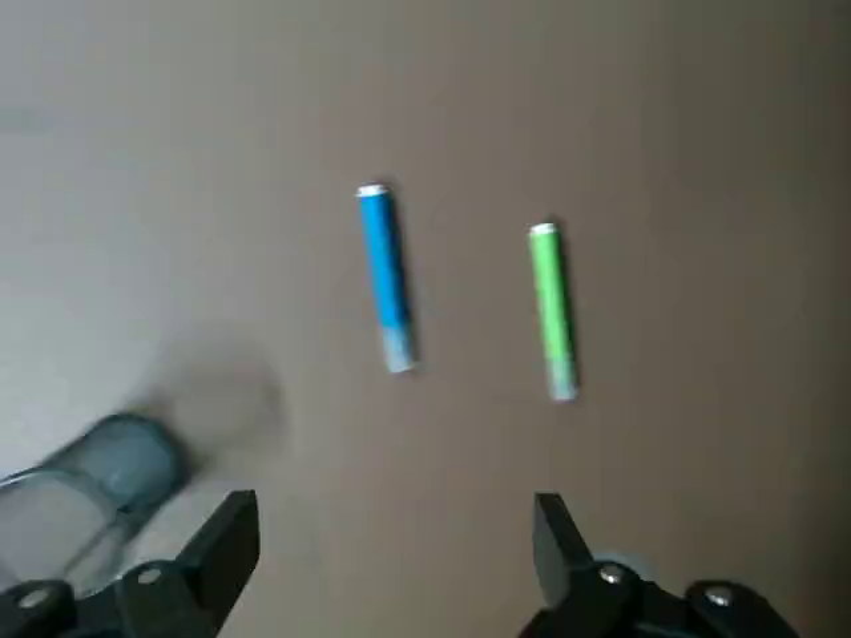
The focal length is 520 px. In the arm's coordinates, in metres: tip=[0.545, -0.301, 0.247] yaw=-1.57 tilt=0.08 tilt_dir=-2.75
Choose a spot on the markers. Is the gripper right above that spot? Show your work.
Markers: at (387, 278)
Spot straight below the gripper: (406, 334)
Gap right in the image ≈ -0.013 m
Gap up in the image ≈ 0.043 m
Image right, in the arm's axes = (cos(yaw), sin(yaw)) = (cos(-1.57), sin(-1.57)) = (0.001, -1.000)
Image up, in the arm's axes = (-sin(yaw), cos(yaw)) = (1.000, 0.001)
Move = gap right × image right + gap up × image up = -0.013 × (0.001, -1.000) + 0.043 × (1.000, 0.001) = (0.043, 0.013) m
New position = tip + move = (0.545, -0.301) + (0.043, 0.013) = (0.588, -0.288) m
Distance to move = √(0.043² + 0.013²) = 0.045 m
Lined up (within 0.02 m)? 0.045 ≥ 0.02, so no
